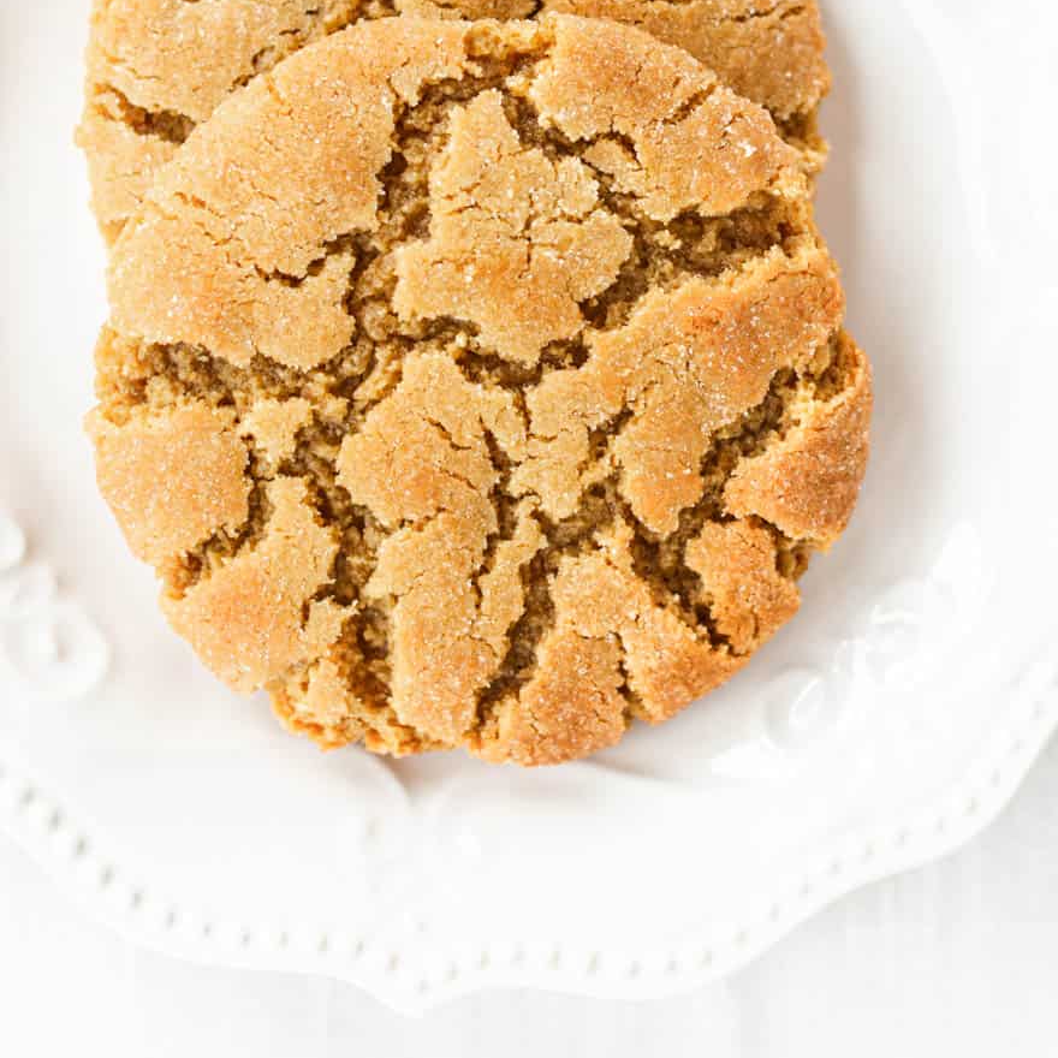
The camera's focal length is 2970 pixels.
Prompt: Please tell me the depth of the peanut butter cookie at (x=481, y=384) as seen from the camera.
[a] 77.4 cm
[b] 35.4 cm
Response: b

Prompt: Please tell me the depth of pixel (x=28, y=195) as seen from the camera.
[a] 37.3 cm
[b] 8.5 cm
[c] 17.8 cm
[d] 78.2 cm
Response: a

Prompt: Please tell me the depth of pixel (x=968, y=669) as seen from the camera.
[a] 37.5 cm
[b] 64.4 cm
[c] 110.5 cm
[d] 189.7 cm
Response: a

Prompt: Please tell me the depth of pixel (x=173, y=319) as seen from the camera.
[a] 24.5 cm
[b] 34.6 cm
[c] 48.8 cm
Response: b

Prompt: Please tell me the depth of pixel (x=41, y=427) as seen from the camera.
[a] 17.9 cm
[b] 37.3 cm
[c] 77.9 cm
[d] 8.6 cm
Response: b

